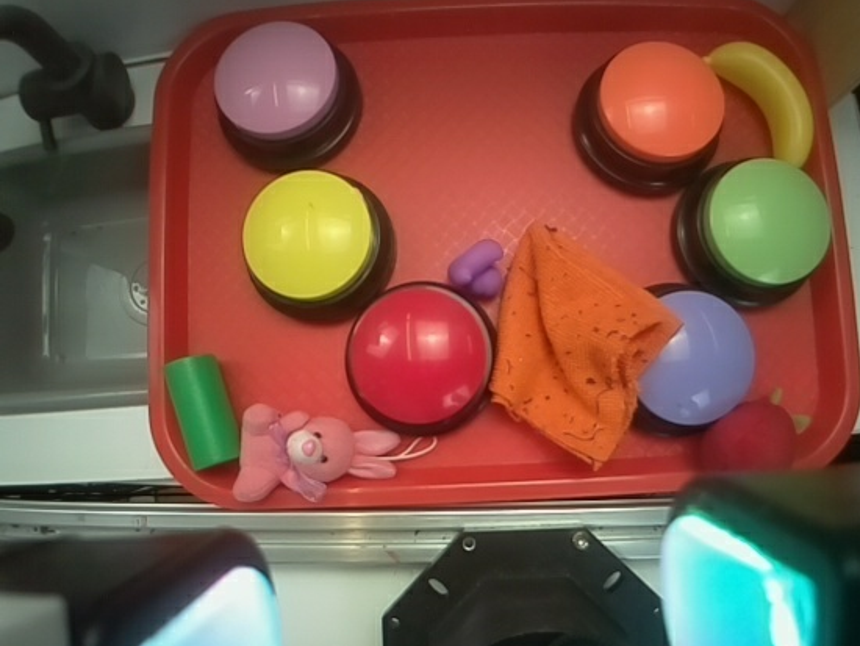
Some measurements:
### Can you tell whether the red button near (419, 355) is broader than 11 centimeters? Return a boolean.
False

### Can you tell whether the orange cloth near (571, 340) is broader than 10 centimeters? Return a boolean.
False

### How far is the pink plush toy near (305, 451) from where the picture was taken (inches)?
Roughly 10.5 inches.

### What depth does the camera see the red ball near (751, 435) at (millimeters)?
Roughly 249 millimeters.

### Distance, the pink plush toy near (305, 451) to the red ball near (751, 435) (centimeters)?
Roughly 22.4 centimeters.

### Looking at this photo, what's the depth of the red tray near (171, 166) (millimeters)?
Roughly 295 millimeters.

